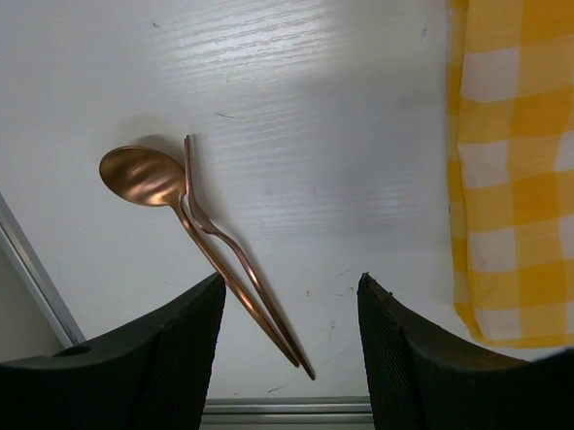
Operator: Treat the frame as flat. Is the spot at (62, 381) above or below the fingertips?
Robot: Below
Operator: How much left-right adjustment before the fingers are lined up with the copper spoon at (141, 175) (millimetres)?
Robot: Left: 90 millimetres
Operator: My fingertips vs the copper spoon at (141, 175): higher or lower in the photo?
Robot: Lower
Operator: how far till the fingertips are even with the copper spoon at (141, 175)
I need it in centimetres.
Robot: 9 centimetres
